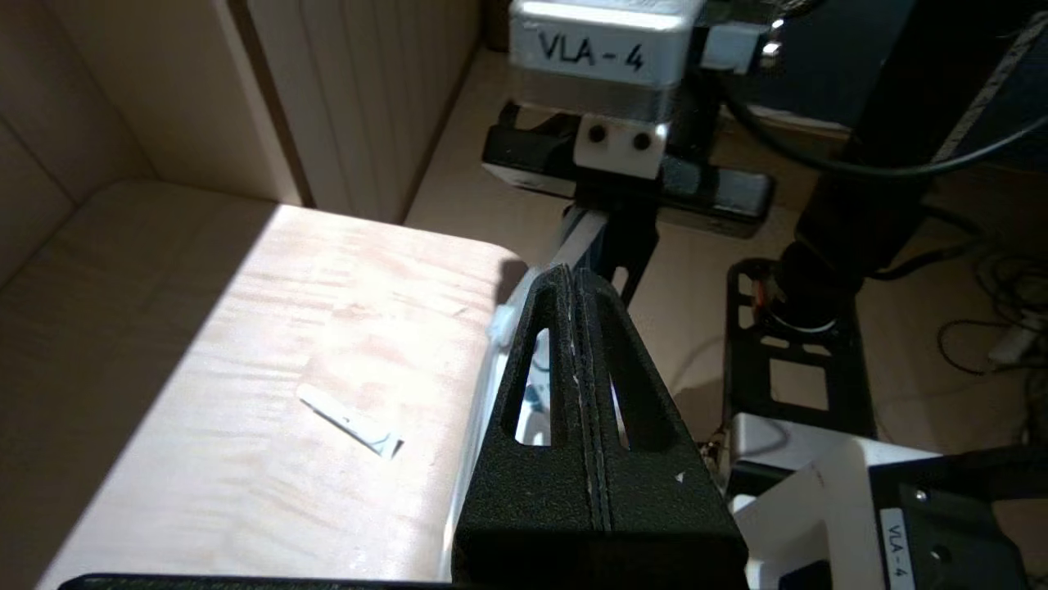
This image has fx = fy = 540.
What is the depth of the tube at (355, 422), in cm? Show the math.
Actual size ~ 7.4 cm
Edge pixels: (302, 386), (395, 449)
Apparent size = sqrt((395 - 302)**2 + (449 - 386)**2) = 112 px
Depth = focal length * actual size / apparent size = 540 * 7.4 / 112 = 35.7 cm
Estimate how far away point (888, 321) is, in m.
1.38
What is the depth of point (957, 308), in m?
1.41
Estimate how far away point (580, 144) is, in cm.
19.2
